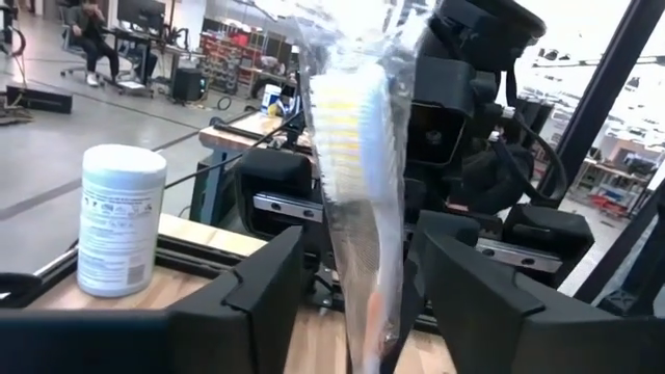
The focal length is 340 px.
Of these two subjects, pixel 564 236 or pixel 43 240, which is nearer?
pixel 564 236

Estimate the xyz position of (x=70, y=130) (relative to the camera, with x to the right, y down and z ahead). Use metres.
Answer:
(-2.627, -0.591, 3.307)

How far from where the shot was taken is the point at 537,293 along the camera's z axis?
66 millimetres

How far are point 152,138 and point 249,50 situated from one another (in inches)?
93.06

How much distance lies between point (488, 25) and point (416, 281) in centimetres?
14.7

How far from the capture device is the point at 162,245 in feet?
2.154

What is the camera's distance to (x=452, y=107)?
0.155 meters

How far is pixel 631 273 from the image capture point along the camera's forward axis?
66.6 cm

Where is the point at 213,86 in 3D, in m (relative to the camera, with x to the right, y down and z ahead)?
(-1.935, -1.649, 5.360)

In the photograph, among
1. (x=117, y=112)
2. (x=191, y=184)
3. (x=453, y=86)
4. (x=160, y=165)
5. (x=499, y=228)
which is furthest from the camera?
(x=117, y=112)

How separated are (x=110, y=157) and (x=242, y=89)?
5343 mm

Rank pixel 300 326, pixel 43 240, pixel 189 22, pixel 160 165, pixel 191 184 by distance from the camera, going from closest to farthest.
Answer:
pixel 160 165 < pixel 300 326 < pixel 43 240 < pixel 191 184 < pixel 189 22

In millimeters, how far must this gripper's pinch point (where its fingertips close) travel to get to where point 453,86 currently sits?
95

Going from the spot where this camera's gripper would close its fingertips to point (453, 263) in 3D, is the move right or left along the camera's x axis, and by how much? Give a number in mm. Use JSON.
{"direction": "right", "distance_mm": 19}

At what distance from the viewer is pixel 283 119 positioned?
223.8 centimetres

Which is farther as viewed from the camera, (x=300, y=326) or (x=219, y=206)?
(x=219, y=206)

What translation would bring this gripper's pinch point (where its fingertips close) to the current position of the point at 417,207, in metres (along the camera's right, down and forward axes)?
(0.034, -0.010, 0.072)

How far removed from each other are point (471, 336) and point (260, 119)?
7.077ft

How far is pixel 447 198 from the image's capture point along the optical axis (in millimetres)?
195

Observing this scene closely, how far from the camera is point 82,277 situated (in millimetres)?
500

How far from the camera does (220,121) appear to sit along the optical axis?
180.7cm

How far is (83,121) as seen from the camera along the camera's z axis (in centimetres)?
364.6

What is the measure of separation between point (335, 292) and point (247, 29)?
5.416 m

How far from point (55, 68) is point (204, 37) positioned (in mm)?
1999

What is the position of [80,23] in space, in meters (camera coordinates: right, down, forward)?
(-3.305, -2.167, 4.330)

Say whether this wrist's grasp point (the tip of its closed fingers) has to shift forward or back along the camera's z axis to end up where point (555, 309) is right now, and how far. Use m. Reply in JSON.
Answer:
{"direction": "back", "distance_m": 0.050}
